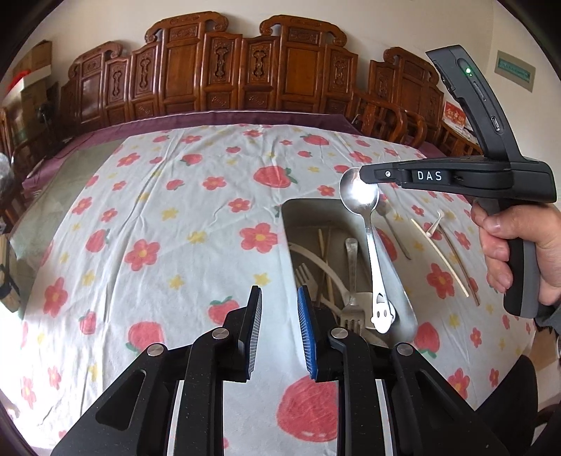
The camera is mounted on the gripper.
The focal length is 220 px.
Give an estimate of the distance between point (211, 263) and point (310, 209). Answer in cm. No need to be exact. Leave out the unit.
15
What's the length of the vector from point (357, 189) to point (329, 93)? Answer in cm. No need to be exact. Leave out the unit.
120
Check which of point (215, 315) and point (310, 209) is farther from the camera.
point (310, 209)
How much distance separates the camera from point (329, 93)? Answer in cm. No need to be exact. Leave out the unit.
105
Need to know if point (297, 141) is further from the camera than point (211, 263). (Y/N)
Y
